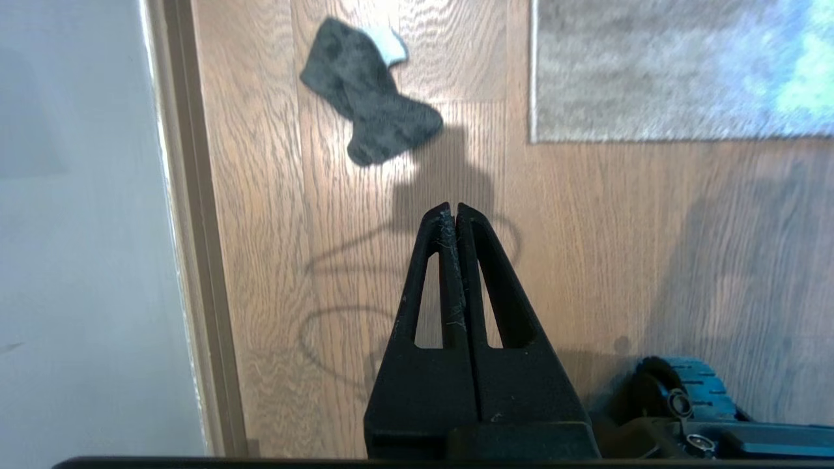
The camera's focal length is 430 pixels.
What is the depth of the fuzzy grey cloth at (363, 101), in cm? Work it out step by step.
Actual size ~ 15.8 cm
Edges: (312, 45), (407, 149)
Size in the image = sqrt((407 - 312)**2 + (149 - 45)**2) = 141 px
Distance from the camera = focal length * actual size / size in the image = 430 * 15.8 / 141 = 48.2 cm
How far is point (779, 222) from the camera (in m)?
0.554
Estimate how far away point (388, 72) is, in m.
0.483
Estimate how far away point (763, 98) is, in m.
0.510
